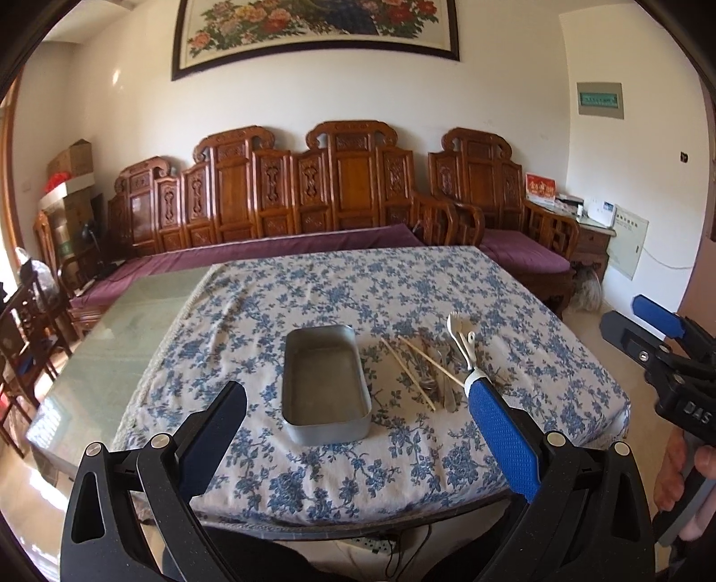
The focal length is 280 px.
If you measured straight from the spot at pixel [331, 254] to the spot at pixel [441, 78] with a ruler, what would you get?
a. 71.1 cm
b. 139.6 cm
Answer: b
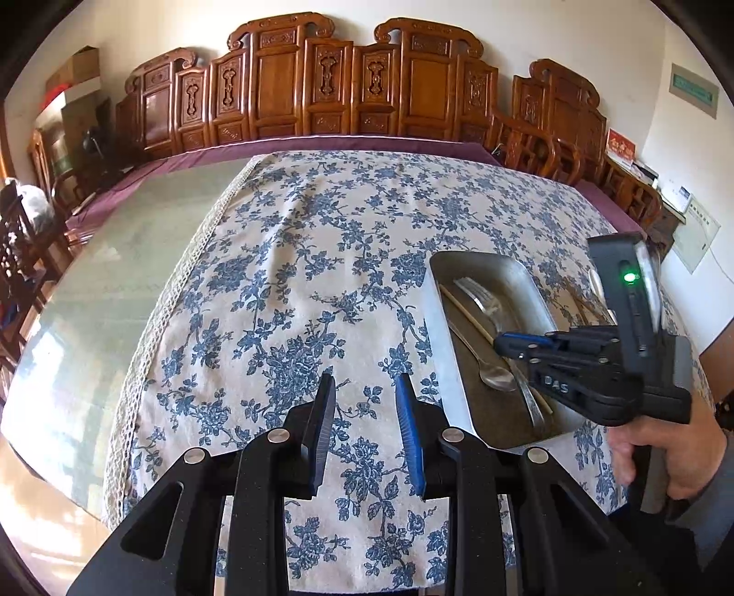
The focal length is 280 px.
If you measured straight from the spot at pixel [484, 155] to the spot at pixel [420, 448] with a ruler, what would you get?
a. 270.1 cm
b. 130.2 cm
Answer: b
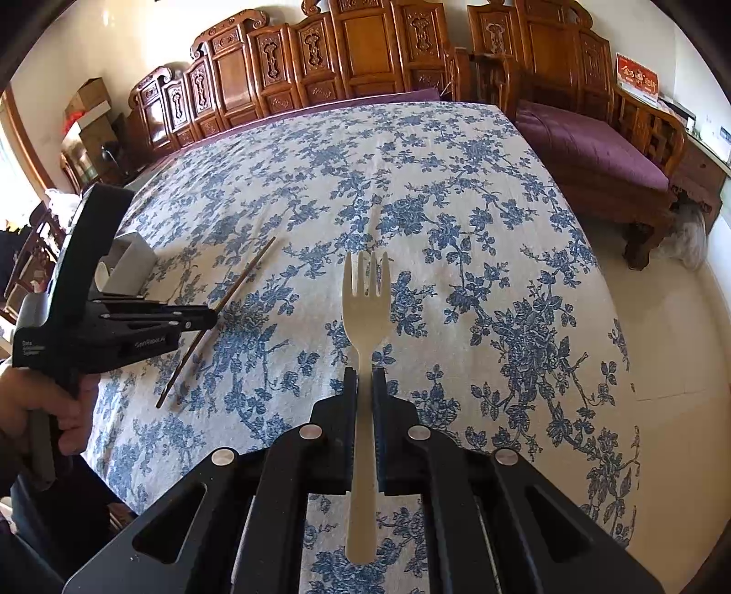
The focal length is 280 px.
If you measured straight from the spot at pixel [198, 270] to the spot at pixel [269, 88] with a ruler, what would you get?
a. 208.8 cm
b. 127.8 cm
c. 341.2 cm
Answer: b
